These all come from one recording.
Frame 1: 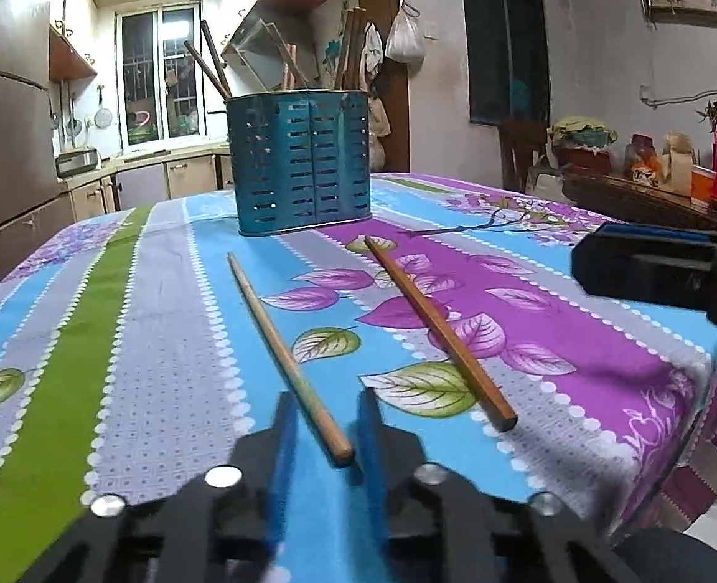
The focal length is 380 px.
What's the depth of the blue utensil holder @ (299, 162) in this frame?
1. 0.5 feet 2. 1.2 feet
2. 1.2 feet
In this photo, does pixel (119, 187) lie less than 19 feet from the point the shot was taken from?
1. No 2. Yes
2. Yes
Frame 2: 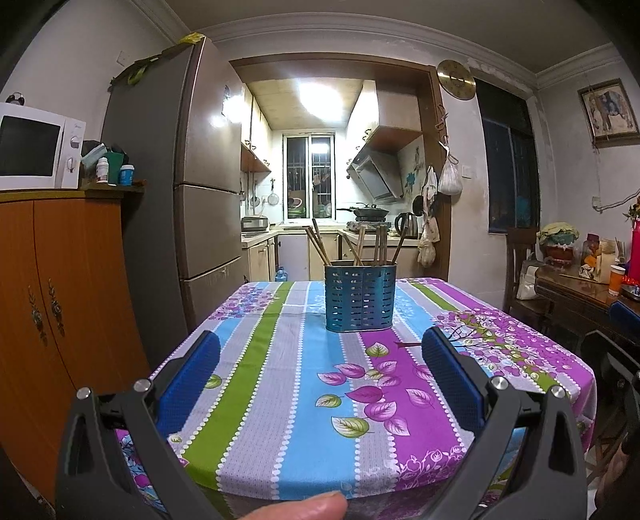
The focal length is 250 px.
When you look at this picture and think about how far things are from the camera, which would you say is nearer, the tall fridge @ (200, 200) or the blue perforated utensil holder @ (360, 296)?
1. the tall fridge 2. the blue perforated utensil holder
2. the blue perforated utensil holder
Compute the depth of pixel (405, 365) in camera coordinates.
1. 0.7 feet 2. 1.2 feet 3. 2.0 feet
2. 1.2 feet
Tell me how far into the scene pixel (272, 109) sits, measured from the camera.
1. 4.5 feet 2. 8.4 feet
2. 8.4 feet
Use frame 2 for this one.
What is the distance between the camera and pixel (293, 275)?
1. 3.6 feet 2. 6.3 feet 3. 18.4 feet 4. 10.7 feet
4. 10.7 feet
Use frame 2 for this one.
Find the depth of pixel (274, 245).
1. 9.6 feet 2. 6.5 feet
1. 9.6 feet
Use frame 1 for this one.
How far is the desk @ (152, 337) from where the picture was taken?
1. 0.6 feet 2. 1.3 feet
1. 0.6 feet
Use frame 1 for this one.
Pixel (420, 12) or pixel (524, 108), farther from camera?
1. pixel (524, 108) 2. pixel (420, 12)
1. pixel (524, 108)
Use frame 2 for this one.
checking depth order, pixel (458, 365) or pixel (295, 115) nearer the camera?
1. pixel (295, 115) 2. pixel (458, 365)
2. pixel (458, 365)
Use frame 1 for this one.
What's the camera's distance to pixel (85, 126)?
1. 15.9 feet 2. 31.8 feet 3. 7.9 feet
3. 7.9 feet
